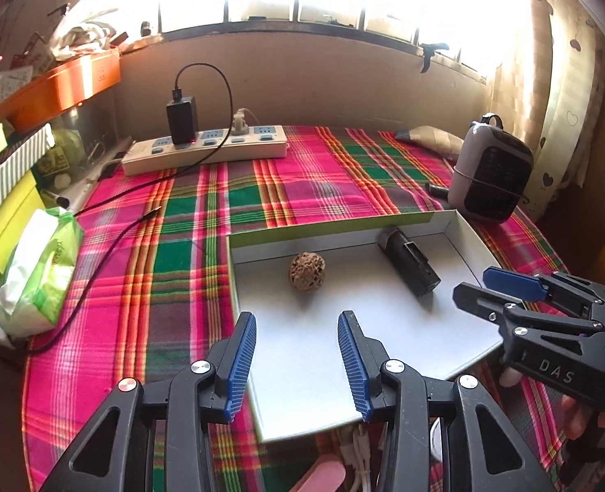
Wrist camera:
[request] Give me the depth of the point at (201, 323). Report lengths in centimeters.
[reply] about 17.3 centimeters
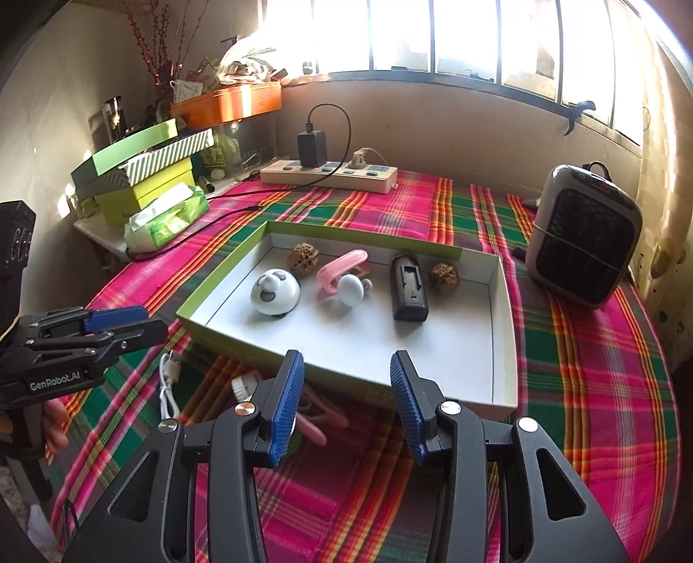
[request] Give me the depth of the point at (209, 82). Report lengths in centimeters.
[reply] about 38.1 centimeters
